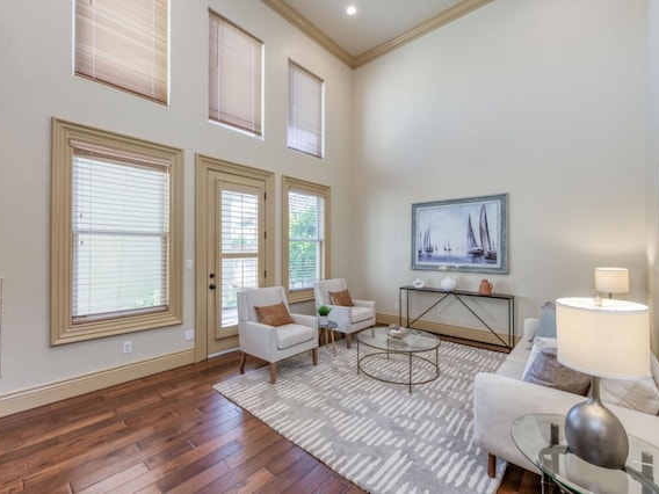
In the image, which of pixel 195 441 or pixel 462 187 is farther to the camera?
pixel 462 187

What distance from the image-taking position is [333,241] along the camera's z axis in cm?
553

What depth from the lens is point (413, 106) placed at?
204 inches

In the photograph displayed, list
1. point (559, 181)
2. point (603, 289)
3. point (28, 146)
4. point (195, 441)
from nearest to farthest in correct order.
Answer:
point (195, 441), point (28, 146), point (603, 289), point (559, 181)

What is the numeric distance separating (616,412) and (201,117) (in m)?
4.21

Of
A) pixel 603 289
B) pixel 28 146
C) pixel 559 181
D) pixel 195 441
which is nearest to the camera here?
pixel 195 441

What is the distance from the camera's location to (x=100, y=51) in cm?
294

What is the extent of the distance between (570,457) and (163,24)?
476cm

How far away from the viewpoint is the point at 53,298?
2.62m

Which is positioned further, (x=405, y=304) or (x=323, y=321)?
(x=405, y=304)

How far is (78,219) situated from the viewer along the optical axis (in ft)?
9.25

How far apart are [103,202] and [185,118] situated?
1.27 m

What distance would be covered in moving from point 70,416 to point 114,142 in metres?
2.41

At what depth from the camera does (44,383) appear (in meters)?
2.58

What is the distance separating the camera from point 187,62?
139 inches

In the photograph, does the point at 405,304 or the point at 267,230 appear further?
the point at 405,304

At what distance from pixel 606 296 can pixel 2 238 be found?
588 cm

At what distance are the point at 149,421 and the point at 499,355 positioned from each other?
3795 millimetres

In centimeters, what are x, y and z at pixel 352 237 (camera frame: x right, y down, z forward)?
(42, -19, 596)

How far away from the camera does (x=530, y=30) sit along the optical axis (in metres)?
4.19

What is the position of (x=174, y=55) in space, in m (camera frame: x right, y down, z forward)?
(-1.71, -2.11, 3.42)

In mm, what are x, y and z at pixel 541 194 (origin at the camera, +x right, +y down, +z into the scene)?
(2679, -669, 4088)

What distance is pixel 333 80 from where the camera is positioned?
5606 millimetres
